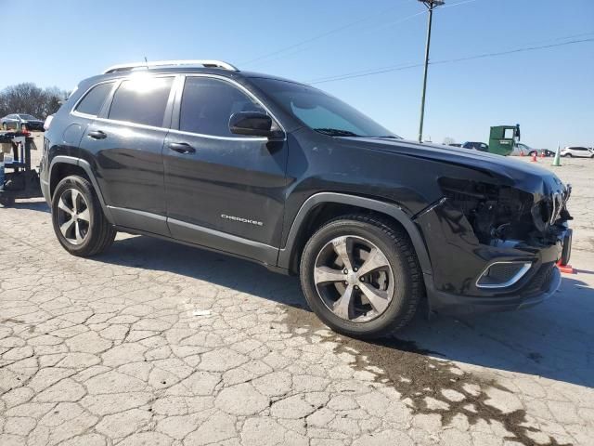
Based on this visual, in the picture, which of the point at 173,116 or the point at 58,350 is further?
the point at 173,116

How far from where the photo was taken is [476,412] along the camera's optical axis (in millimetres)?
2395

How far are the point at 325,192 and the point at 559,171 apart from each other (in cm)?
1926

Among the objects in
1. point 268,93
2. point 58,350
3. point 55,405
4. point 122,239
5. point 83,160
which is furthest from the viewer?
point 122,239

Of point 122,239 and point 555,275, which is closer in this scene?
point 555,275

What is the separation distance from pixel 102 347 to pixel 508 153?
95.4 ft

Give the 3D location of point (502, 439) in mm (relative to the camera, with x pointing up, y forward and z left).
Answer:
(-1018, 2174, -966)

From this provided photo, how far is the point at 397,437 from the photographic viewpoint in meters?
2.16

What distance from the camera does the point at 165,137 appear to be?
3.95 meters

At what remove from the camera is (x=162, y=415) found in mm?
2242

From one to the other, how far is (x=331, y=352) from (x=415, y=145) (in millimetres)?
1553

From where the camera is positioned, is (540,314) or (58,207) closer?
(540,314)

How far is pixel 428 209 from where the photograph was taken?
9.12 ft

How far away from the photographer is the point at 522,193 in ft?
9.04

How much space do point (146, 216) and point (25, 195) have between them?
5.01 metres

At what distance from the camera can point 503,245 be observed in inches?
107

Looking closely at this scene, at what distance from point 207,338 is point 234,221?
0.94 meters

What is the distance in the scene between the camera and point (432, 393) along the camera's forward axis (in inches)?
101

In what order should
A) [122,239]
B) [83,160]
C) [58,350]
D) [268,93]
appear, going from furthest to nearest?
[122,239], [83,160], [268,93], [58,350]

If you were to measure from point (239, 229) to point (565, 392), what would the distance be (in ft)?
7.79

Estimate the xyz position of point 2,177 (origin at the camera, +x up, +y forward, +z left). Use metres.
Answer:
(0.75, 7.72, 4.92)

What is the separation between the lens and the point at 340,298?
10.4 ft

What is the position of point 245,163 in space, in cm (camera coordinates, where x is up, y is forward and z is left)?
(44, 348, 39)
